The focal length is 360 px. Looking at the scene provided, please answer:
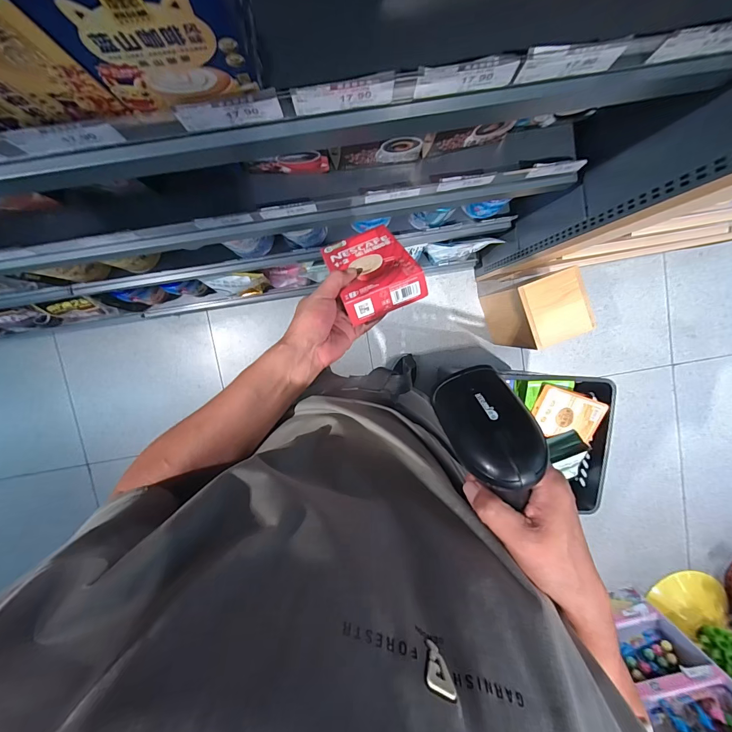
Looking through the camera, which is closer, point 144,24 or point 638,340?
point 144,24

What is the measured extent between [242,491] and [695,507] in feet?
6.419

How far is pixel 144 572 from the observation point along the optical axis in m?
0.198

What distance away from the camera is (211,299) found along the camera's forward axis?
4.052 feet

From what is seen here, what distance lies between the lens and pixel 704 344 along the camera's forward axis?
1396 mm

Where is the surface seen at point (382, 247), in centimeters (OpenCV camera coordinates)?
(2.2, -15.4, 46.9)

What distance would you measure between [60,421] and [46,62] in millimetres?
1504

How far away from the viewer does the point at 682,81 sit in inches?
16.06

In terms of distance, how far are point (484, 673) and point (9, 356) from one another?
175.8 centimetres

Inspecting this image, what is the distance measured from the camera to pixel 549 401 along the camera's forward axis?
0.941m

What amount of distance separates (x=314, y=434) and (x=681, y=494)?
1818 millimetres

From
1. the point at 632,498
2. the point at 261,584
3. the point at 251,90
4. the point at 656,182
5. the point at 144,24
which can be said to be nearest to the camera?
the point at 261,584

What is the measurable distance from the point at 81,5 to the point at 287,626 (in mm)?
395

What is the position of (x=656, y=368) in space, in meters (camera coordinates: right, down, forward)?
(1.150, 0.009, 1.424)

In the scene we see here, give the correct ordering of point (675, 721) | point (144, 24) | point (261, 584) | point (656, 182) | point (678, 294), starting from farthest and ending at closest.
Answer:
point (678, 294) > point (675, 721) > point (656, 182) > point (144, 24) > point (261, 584)

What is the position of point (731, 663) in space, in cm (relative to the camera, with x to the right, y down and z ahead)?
(129.6, 105.4, 127.8)

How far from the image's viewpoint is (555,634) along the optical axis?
0.229 m

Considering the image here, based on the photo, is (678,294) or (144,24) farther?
(678,294)

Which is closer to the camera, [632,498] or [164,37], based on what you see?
[164,37]

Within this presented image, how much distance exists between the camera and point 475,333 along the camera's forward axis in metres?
1.412

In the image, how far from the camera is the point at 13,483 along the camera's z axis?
1.332m

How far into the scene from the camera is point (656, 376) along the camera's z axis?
1.431 meters

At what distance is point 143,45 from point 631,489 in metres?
1.932
